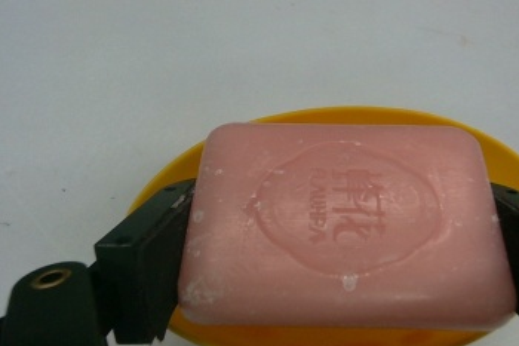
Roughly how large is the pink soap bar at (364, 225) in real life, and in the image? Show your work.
Actual span ≈ 7.4 cm
Edge pixels: (190, 222), (498, 228)
Span in pixels = √((498 − 190)² + (228 − 222)²) = 308 px
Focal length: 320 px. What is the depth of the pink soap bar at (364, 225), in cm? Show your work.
Distance from the camera = focal length × actual span / span in pixels = 320 × 7.4 / 308 = 7.7 cm
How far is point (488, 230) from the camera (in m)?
0.075
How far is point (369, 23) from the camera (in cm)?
20.3
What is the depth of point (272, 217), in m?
0.075
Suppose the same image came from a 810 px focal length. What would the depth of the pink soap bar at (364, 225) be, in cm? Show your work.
Distance from the camera = focal length × actual span / span in pixels = 810 × 7.4 / 308 = 19.5 cm
